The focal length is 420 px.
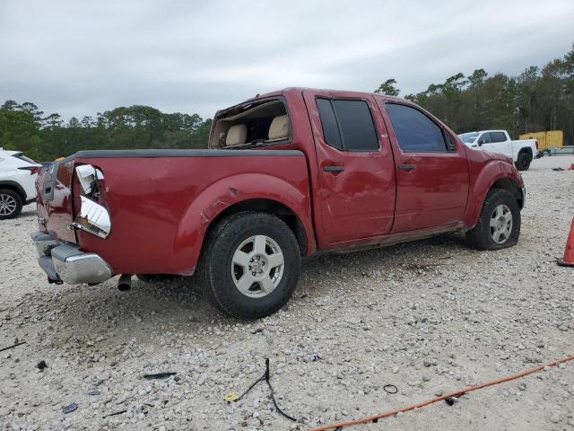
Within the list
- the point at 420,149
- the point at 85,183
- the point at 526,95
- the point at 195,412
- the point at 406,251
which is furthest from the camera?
the point at 526,95

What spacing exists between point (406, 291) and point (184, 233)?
2081 millimetres

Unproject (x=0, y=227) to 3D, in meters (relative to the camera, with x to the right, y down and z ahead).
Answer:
(-5.85, 0.25, 8.51)

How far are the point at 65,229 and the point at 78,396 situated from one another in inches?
44.3

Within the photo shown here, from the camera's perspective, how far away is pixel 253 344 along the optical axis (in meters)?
2.89

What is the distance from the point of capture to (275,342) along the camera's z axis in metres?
2.91

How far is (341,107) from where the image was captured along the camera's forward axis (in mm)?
3855

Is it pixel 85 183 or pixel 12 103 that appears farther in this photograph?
pixel 12 103

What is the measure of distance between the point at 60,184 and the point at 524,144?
19012 mm

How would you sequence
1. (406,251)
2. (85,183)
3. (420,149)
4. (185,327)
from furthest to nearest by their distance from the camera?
(406,251) → (420,149) → (185,327) → (85,183)

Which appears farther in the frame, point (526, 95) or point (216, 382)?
point (526, 95)

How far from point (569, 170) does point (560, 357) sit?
52.1 feet

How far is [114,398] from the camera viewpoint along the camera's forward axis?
2.36 m

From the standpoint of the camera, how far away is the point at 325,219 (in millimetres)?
3553

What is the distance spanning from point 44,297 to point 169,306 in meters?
1.46

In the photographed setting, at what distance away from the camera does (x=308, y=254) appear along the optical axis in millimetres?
3561

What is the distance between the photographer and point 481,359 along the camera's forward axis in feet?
8.43

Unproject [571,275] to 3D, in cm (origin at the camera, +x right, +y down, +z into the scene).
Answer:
(273, 57, 399)

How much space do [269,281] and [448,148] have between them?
265 centimetres

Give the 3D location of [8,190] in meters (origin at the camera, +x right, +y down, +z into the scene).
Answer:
(-6.38, -0.56, 9.54)

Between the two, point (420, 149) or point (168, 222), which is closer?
point (168, 222)

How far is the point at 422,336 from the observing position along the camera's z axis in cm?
290

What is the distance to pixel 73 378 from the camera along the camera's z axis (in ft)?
8.53
